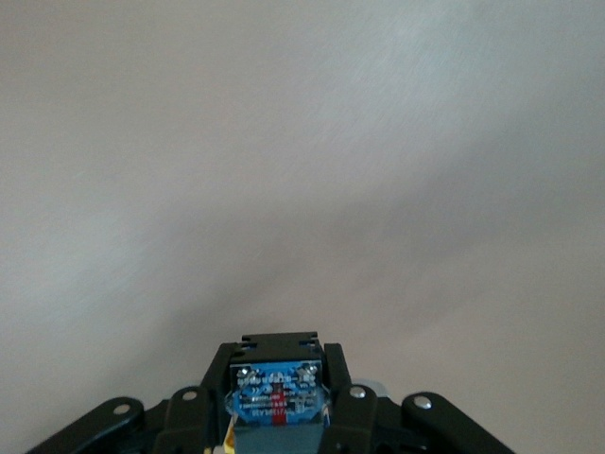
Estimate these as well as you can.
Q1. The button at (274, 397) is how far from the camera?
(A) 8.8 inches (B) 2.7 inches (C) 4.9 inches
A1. C

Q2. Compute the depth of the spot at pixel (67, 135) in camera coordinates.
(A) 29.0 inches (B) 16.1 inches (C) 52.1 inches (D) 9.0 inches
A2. D

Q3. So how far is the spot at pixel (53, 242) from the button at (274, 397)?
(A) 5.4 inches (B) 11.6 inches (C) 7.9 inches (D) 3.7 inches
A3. C

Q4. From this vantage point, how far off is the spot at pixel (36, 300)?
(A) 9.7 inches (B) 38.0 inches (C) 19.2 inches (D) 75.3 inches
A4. A

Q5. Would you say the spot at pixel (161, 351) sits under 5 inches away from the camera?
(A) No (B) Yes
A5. A

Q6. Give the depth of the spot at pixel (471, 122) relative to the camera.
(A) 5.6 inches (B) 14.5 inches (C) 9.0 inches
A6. C

